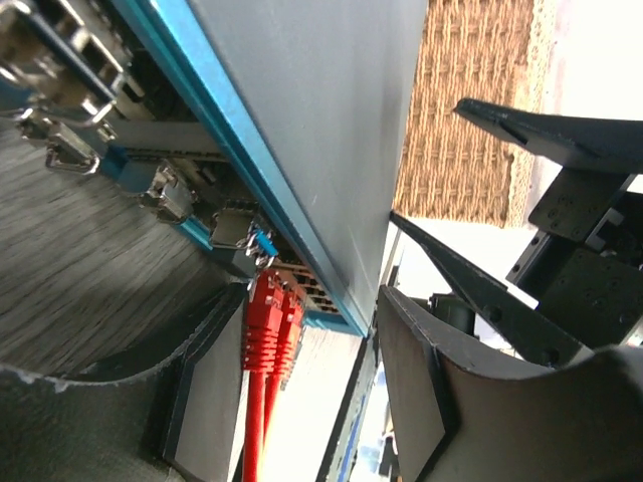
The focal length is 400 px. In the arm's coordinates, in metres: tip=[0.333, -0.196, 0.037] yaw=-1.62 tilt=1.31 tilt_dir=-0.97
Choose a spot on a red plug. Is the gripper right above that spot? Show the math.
Red plug: at (293, 310)
Where the gripper would land: (313, 291)
Offset right in the image ≈ 0.003 m
Offset up in the image ≈ -0.011 m
Image right, in the arm's axes = (cos(yaw), sin(yaw)) = (cos(-1.62), sin(-1.62)) = (-0.049, -0.999)
Image up, in the arm's axes = (-sin(yaw), cos(yaw)) = (0.999, -0.049)
Move = offset right × image right + offset up × image up = 0.003 × (-0.049, -0.999) + (-0.011) × (0.999, -0.049) = (-0.011, -0.002) m
Target = tip + move = (0.333, -0.196) + (-0.011, -0.002) = (0.322, -0.198) m
Distance to move = √((-0.011)² + (-0.002)²) = 0.011 m
Lined up (within 0.02 m)? 0.011 < 0.02, so yes
